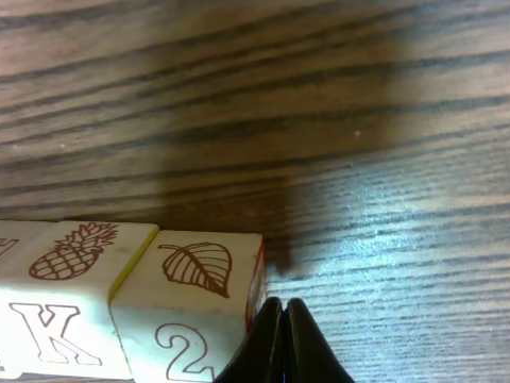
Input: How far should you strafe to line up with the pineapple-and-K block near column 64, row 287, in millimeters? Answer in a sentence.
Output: To be in line with the pineapple-and-K block near column 64, row 287, the fingertips should slide 50mm left.
